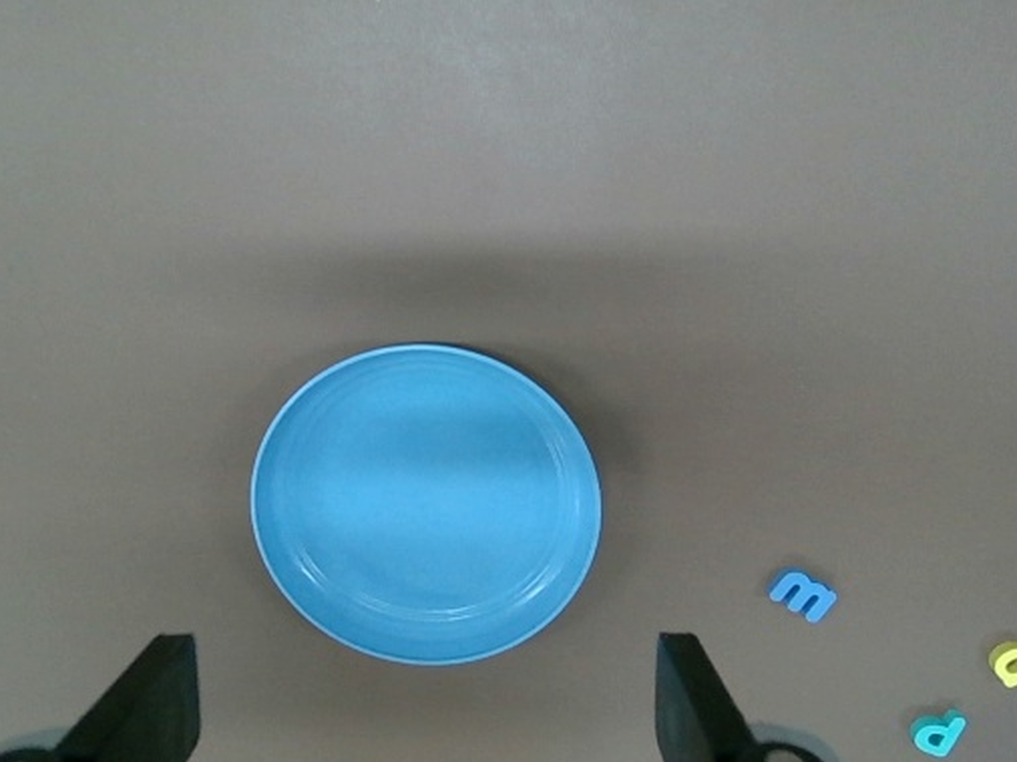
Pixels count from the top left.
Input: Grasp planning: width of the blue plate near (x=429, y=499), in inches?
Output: Approximately 7.7 inches
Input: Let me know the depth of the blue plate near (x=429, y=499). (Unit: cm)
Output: Approximately 45.7 centimeters
